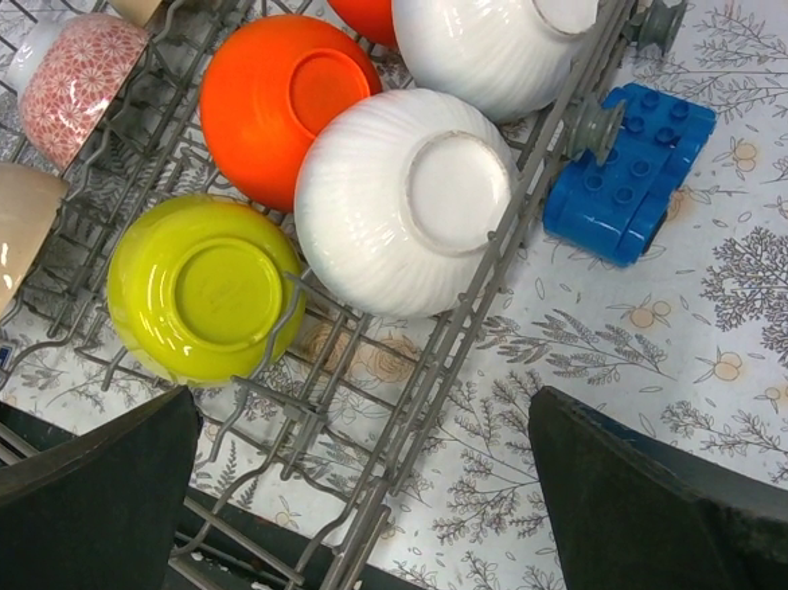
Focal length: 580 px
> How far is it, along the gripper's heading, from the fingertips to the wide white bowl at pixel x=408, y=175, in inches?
about 5.0 in
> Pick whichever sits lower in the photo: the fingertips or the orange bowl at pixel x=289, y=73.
the fingertips
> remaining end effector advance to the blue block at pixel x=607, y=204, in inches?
about 6.1 in
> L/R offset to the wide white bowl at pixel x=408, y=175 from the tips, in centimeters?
right: 1.9 cm
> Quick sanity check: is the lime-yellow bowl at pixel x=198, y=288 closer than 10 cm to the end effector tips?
no
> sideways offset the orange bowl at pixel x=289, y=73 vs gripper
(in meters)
left: 0.037 m
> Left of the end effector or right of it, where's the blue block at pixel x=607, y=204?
right
